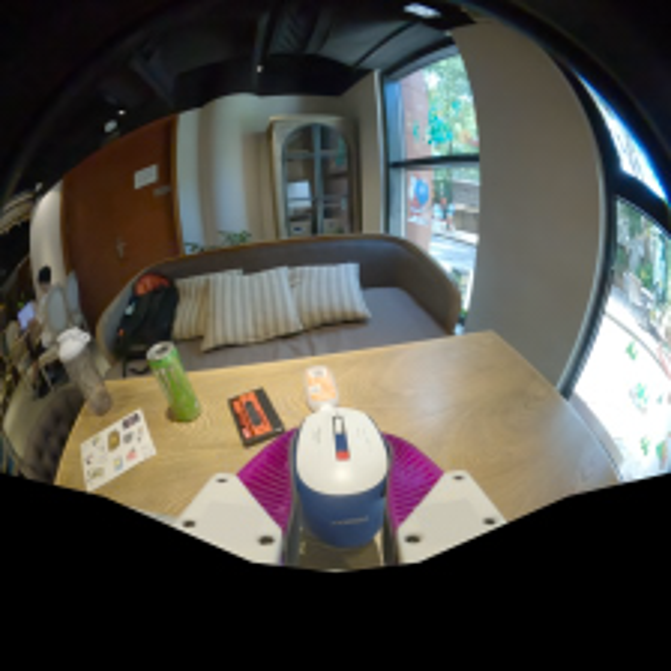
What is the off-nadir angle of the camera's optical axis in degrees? 59
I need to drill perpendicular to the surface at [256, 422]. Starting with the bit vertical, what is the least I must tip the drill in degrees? 1
